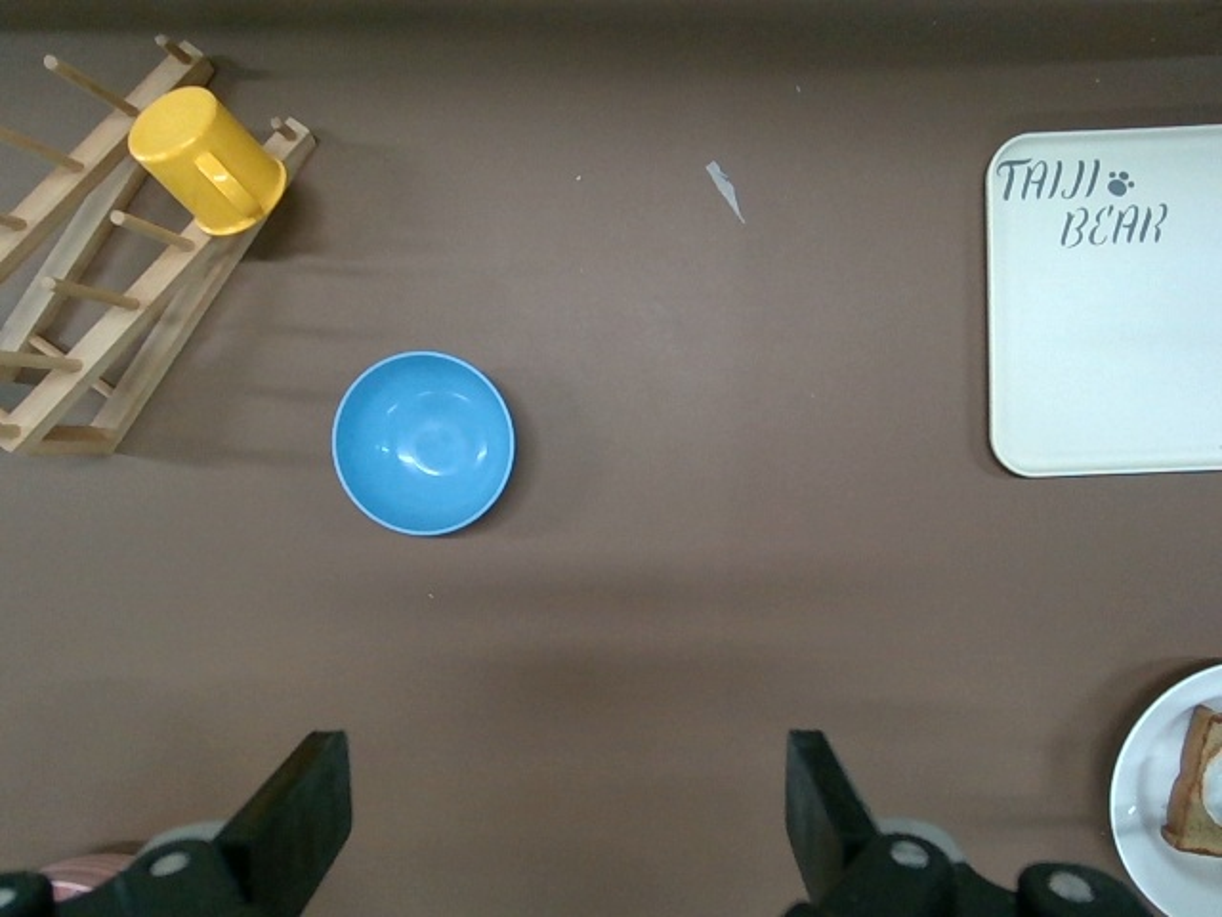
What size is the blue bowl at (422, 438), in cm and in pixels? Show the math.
Actual span: about 13.6 cm
Opposite edges: (423, 352), (423, 533)
Apparent span = 533 - 352 = 181 px
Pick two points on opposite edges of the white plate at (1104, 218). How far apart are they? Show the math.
Actual span: about 26.2 cm
Opposite edges: (1103, 130), (1109, 472)
Apparent span = sqrt((1109 - 1103)^2 + (472 - 130)^2) = 342 px
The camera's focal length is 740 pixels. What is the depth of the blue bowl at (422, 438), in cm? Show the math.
Distance = focal length * actual span / apparent span = 740 * 13.6 / 181 = 55.6 cm
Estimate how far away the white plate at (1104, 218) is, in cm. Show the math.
Distance = focal length * actual span / apparent span = 740 * 26.2 / 342 = 56.7 cm
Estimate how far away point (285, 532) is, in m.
0.592
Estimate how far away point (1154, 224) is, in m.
0.564
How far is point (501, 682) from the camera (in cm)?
59.2
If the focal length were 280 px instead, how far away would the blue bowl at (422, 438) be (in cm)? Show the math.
Distance = focal length * actual span / apparent span = 280 * 13.6 / 181 = 21.0 cm
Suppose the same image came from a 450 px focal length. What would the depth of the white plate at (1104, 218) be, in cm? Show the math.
Distance = focal length * actual span / apparent span = 450 * 26.2 / 342 = 34.5 cm
